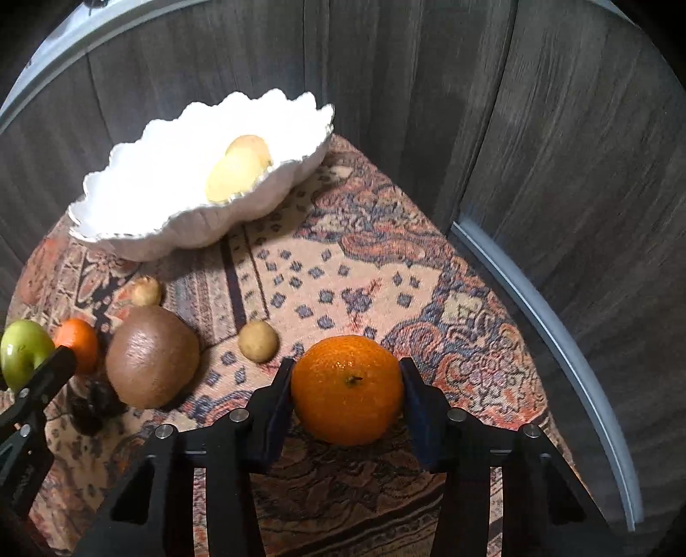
(1) how far away is the white bowl at (x=129, y=244) from the camera in this shot
Report lengths in m.
Solution: 0.125 m
(2) The spot at (x=295, y=214) is how far from the camera, in m?
Solution: 0.215 m
(3) Tell me the distance from the viewpoint to the spot at (x=338, y=249). Report lengths in m.
Solution: 0.191 m
(4) Would the orange at (x=347, y=390) be more than 0.07 m from the camera in this shot?
Solution: yes
(5) Of the two, the spot at (x=291, y=80) and the spot at (x=231, y=278), which is closest to the camera?
Solution: the spot at (x=231, y=278)
(6) how far is the white bowl at (x=129, y=244) from the orange at (x=347, y=390) in real life
Report lengths in m.
Solution: 0.158 m
(7) Please compute the straight-line distance between the spot at (x=353, y=216) and the spot at (x=299, y=313). Report lengths in m.
Solution: 0.097 m
